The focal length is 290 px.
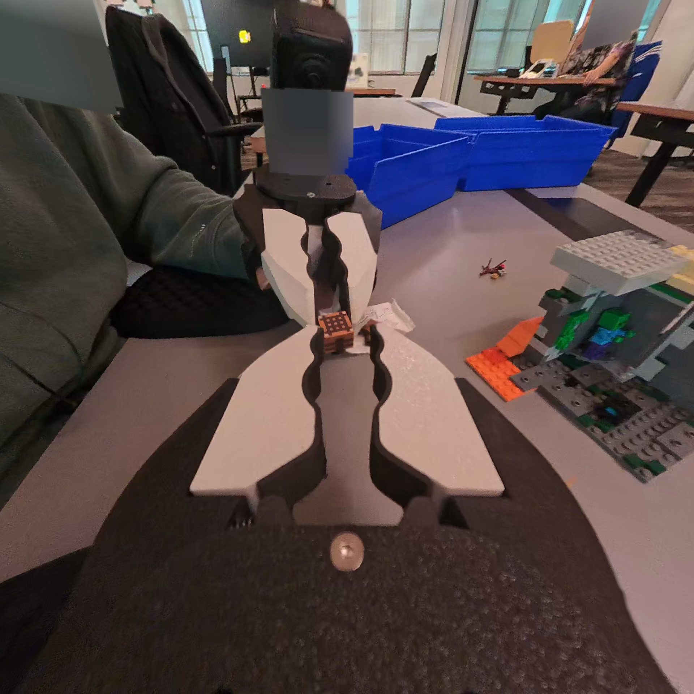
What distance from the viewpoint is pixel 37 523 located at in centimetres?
16.6

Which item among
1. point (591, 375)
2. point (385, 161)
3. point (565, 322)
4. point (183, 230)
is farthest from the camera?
point (385, 161)

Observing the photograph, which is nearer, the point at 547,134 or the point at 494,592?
the point at 494,592

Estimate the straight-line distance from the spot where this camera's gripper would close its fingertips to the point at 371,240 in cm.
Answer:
7.8

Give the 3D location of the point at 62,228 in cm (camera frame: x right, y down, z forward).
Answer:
(-22.5, -9.3, 23.0)

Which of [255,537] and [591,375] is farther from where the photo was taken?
[591,375]

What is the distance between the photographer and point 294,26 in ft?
0.485

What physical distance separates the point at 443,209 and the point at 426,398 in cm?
53.8

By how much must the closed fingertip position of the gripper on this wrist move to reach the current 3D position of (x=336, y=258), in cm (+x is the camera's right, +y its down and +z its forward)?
(-0.6, -4.5, 3.2)

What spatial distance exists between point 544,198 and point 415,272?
0.416 metres

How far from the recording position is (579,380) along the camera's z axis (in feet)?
0.764

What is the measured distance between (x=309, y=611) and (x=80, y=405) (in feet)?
0.880

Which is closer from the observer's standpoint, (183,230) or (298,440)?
(298,440)

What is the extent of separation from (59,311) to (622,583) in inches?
15.28

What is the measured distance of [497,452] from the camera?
0.071 metres

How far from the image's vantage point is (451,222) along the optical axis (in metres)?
0.488

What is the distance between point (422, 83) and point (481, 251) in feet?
11.020

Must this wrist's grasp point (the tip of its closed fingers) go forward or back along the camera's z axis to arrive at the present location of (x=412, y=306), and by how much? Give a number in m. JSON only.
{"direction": "forward", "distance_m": 0.173}

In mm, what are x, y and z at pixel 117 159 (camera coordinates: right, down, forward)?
(-238, -195, 302)

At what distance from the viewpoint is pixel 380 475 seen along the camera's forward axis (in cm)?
7.5

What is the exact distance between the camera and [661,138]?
1.555 metres

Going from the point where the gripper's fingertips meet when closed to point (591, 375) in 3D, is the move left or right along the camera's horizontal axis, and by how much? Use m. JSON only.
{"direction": "right", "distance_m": 0.199}

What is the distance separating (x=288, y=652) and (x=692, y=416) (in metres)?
0.311

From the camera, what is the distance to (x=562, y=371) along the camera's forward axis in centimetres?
24.2

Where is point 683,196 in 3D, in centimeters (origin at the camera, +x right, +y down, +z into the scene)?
(320.8, -143.4, 277.4)

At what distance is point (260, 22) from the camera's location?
3987 mm

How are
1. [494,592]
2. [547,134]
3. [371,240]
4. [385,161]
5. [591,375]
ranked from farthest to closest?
1. [547,134]
2. [385,161]
3. [591,375]
4. [371,240]
5. [494,592]
